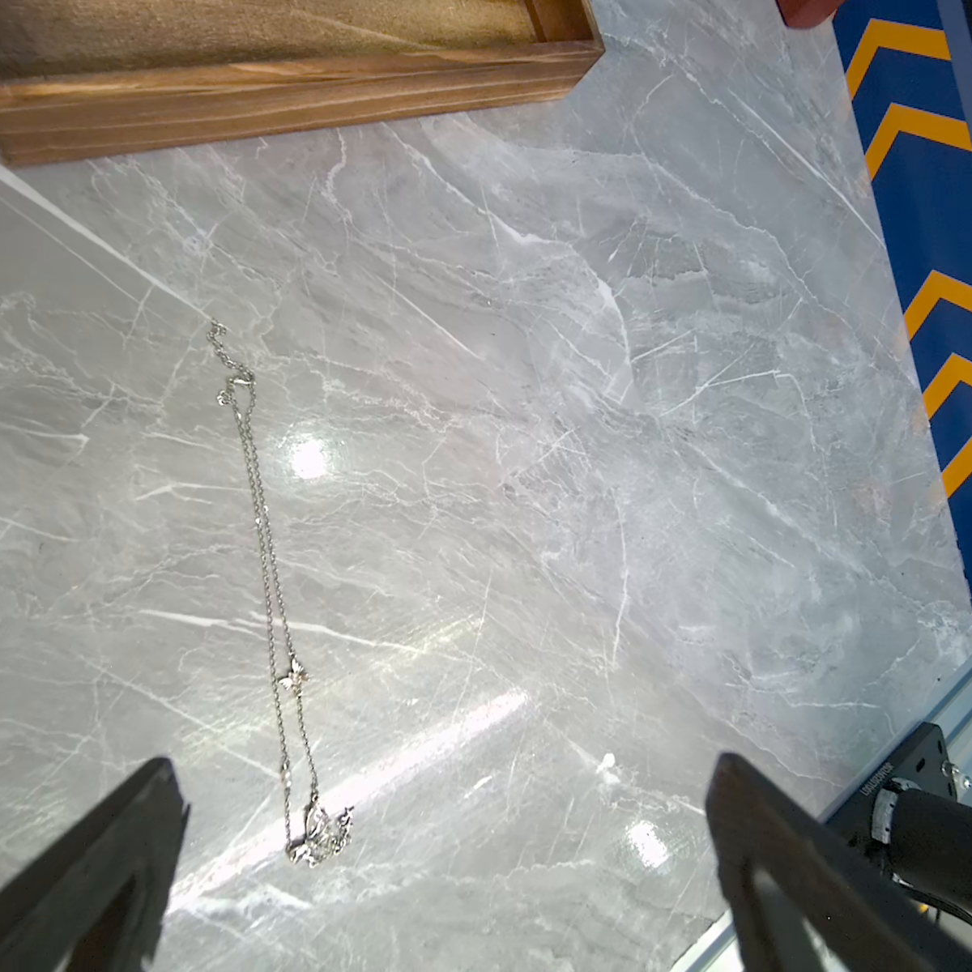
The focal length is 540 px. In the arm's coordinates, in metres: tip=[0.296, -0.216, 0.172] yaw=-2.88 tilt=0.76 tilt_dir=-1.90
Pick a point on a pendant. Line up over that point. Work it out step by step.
Pendant: at (327, 832)
Spot straight below the gripper: (277, 653)
Error right in the image ~ 0.023 m
Error up in the image ~ -0.071 m
Image right, in the arm's axes = (cos(yaw), sin(yaw)) = (cos(-2.88), sin(-2.88)) = (-0.966, -0.259)
Image up, in the arm's axes = (-sin(yaw), cos(yaw)) = (0.259, -0.966)
Move = error right * image right + error up * image up = 0.023 * (-0.966, -0.259) + (-0.071) * (0.259, -0.966) = (-0.041, 0.063) m
Target = tip + move = (0.296, -0.216) + (-0.041, 0.063) = (0.255, -0.153) m
Length of the move = sqrt((-0.041)**2 + 0.063**2) = 0.075 m
Already lined up (within 0.02 m)? 0.075 >= 0.02, so no
